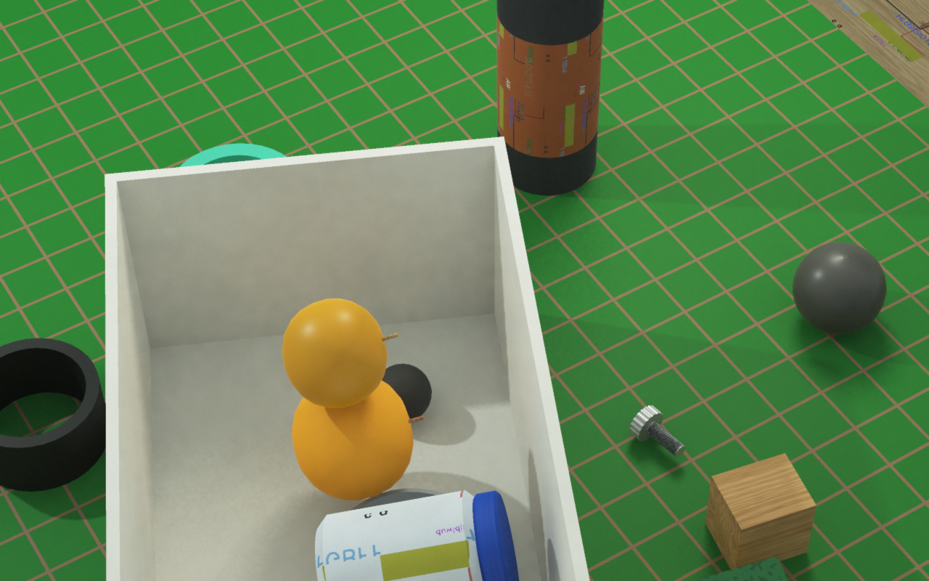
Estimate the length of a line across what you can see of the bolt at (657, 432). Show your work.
Actual span: about 3.9 cm
Edges: (636, 415), (682, 452)
Span in pixels = sqrt((682 - 636)^2 + (452 - 415)^2) = 59 px
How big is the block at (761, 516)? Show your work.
Actual span: about 6.2 cm
Edges: (745, 465), (774, 557)
Span in pixels = sqrt((774 - 745)^2 + (557 - 465)^2) = 96 px
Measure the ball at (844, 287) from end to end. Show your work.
Actual span: about 6.4 cm
Edges: (792, 287), (886, 287)
Span in pixels = 886 - 792 = 94 px
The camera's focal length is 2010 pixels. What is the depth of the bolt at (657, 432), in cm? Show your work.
Distance from the camera = focal length * actual span / span in pixels = 2010 * 3.9 / 59 = 132.9 cm
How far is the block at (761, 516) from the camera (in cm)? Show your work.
Distance from the camera = focal length * actual span / span in pixels = 2010 * 6.2 / 96 = 129.8 cm
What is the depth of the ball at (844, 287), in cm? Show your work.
Distance from the camera = focal length * actual span / span in pixels = 2010 * 6.4 / 94 = 136.9 cm
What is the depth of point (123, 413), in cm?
119.9
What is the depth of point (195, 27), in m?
1.655
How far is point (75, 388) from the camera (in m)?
1.386
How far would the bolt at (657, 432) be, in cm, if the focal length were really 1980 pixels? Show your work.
Distance from the camera = focal length * actual span / span in pixels = 1980 * 3.9 / 59 = 130.9 cm
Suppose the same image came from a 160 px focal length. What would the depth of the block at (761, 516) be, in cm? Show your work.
Distance from the camera = focal length * actual span / span in pixels = 160 * 6.2 / 96 = 10.3 cm
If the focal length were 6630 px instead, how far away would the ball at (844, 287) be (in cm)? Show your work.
Distance from the camera = focal length * actual span / span in pixels = 6630 * 6.4 / 94 = 451.4 cm
